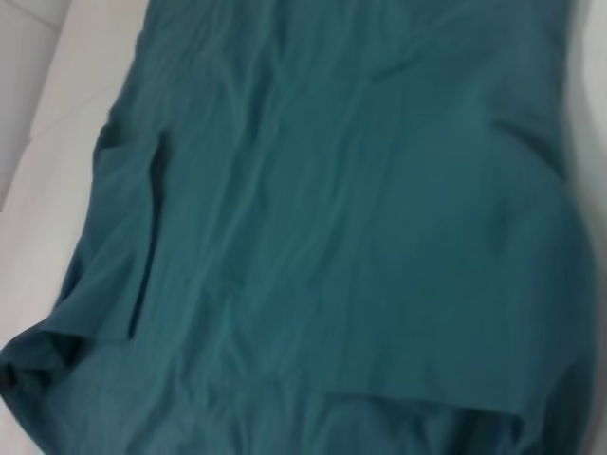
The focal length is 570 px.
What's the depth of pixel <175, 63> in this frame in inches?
21.7 inches
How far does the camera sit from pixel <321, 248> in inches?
12.5 inches
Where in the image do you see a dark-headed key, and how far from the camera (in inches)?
Not visible
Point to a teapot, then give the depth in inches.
Not visible
